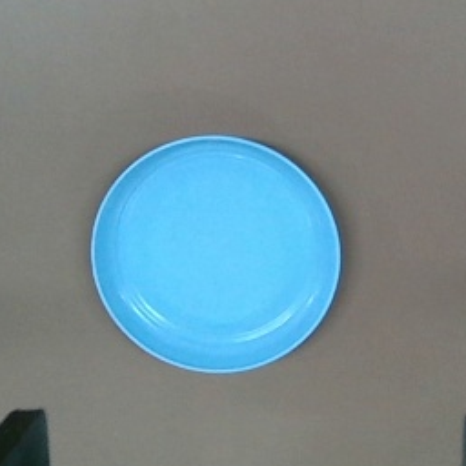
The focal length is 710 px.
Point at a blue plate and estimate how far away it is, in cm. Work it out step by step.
Pixel: (217, 241)
Opposite edges: (91, 253), (339, 253)
Apparent span = 339 - 91 = 248 px
Actual span: about 19.9 cm
Distance from the camera = focal length * actual span / apparent span = 710 * 19.9 / 248 = 57.0 cm
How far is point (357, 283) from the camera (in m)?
0.587
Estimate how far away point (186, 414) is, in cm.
61.2
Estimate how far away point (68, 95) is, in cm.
56.0
